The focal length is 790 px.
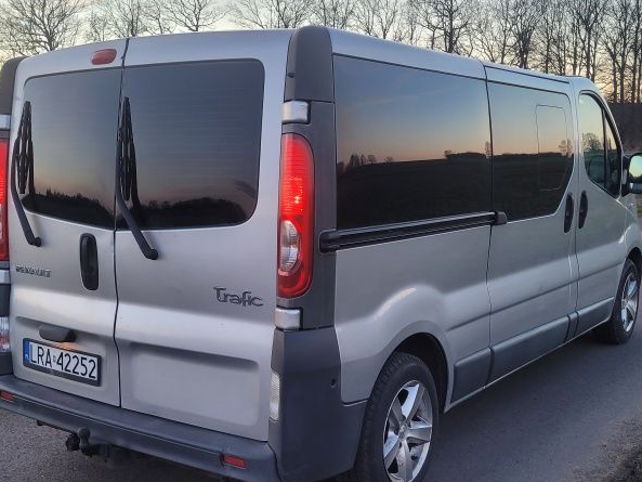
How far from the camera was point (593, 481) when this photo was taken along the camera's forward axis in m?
4.24

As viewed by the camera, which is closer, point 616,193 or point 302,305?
point 302,305

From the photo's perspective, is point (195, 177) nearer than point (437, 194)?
Yes

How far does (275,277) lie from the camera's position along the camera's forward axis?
3273 mm

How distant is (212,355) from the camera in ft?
11.2

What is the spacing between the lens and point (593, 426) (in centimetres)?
509

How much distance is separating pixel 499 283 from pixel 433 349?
846 millimetres

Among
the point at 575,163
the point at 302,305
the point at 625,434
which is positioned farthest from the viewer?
the point at 575,163

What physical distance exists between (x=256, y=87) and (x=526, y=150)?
237 cm

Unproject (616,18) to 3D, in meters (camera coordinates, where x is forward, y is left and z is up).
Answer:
(76.32, -27.20, 20.38)

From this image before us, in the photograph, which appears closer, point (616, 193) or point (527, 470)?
point (527, 470)

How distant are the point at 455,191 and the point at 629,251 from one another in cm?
341

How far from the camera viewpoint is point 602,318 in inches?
258

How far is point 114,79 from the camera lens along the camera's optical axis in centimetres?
371

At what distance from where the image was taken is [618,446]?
4.72m

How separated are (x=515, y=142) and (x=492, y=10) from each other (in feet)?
243

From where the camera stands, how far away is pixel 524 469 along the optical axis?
444 cm

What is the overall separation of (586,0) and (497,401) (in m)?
78.5

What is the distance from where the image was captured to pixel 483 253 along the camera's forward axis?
4.61 m

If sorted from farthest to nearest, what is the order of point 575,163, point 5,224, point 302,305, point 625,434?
1. point 575,163
2. point 625,434
3. point 5,224
4. point 302,305

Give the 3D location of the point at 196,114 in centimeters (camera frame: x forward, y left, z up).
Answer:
(346, 55, 55)

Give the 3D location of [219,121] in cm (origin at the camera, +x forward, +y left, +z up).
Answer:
(342, 44, 51)

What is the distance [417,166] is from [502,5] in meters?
76.3
